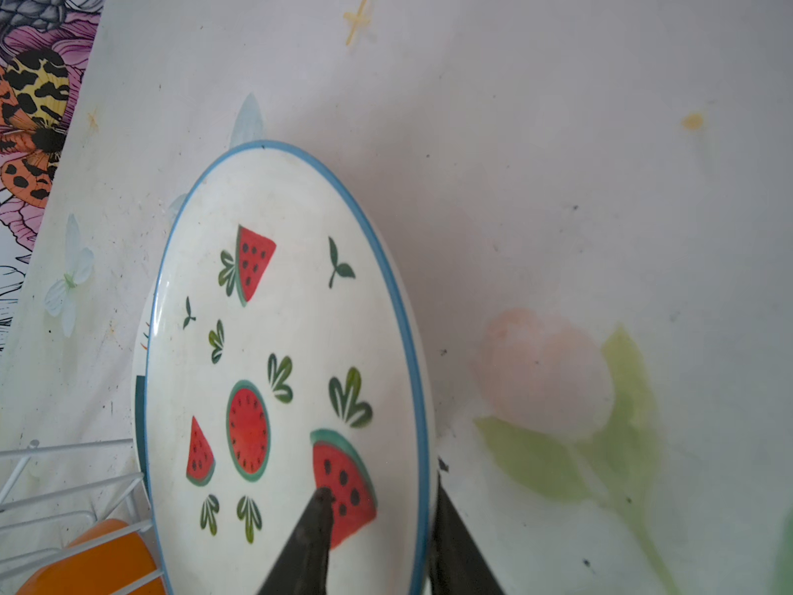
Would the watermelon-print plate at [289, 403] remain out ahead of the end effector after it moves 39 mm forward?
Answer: yes
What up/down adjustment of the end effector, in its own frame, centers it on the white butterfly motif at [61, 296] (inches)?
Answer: down by 1.9 in
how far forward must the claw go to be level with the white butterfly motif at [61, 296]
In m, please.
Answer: 0.252 m
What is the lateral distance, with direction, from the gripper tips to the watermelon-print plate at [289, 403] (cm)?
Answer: left by 3.6 cm
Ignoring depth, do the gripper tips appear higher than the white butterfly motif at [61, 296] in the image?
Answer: no
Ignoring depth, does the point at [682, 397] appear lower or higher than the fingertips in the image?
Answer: higher
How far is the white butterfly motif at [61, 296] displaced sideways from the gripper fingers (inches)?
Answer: left by 12.5 in
